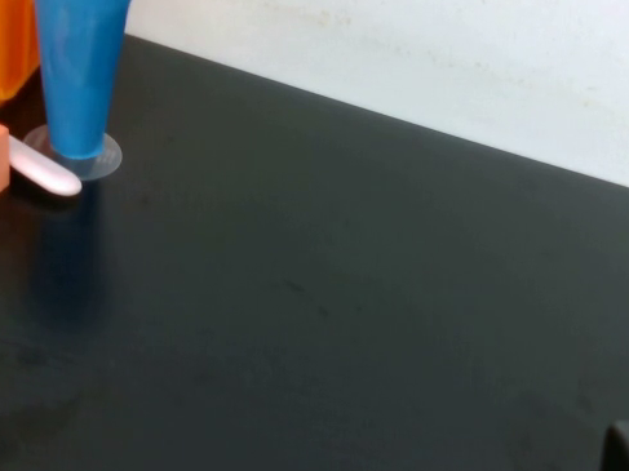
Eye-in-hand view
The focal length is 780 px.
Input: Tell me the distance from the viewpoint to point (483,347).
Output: around 17 inches
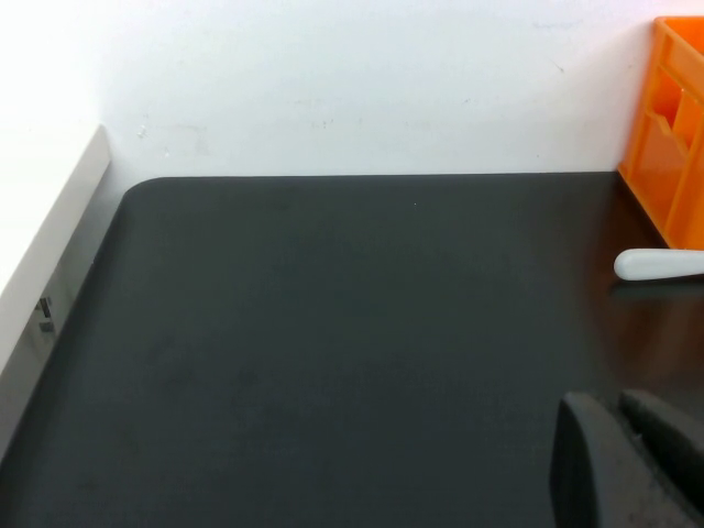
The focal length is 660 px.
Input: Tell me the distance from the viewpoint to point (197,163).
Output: around 22 inches
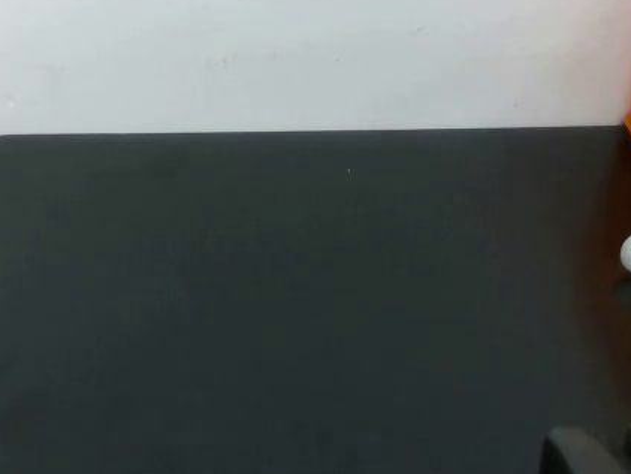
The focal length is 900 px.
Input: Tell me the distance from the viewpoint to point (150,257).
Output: around 18 inches
